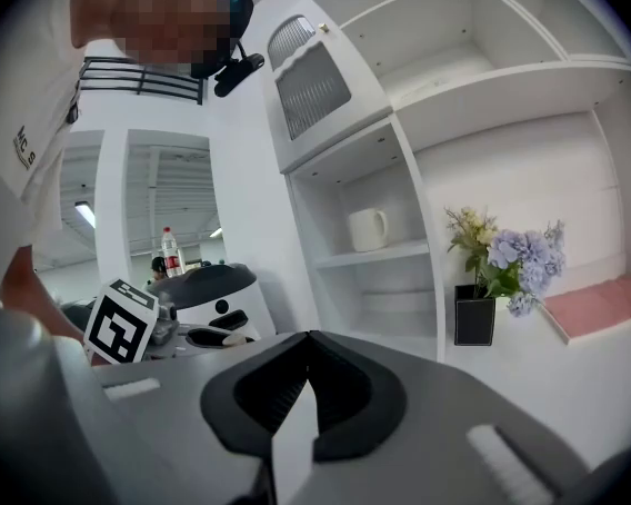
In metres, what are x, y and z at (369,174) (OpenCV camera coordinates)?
(0.183, -0.266, 0.526)

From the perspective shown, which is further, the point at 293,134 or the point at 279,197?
the point at 279,197

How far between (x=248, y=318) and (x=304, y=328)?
1.129 ft

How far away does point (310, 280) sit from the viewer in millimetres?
429

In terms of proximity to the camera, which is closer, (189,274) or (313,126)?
(313,126)

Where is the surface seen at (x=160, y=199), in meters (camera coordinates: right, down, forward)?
(-2.913, -0.999, 2.407)

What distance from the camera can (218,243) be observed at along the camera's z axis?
480.4 centimetres

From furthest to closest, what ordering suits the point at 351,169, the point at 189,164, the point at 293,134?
the point at 189,164, the point at 351,169, the point at 293,134

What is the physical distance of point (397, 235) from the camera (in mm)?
510

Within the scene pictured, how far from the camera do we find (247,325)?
642mm

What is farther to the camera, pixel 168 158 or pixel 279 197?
pixel 168 158

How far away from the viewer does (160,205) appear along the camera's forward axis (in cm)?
257.2

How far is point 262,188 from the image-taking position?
90.4 cm

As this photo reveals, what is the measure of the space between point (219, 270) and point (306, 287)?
40.5 centimetres

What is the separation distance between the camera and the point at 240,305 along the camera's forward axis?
2.115ft

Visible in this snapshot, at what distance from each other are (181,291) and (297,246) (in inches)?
20.85

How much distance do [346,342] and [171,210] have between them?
4.45 metres

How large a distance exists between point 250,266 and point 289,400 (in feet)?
3.73

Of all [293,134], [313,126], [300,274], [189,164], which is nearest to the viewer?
[313,126]

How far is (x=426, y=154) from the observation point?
0.41m

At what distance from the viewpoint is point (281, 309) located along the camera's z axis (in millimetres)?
979

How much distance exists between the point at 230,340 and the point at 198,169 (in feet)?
9.47

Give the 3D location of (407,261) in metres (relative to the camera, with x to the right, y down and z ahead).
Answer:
(0.295, 0.030, 0.503)
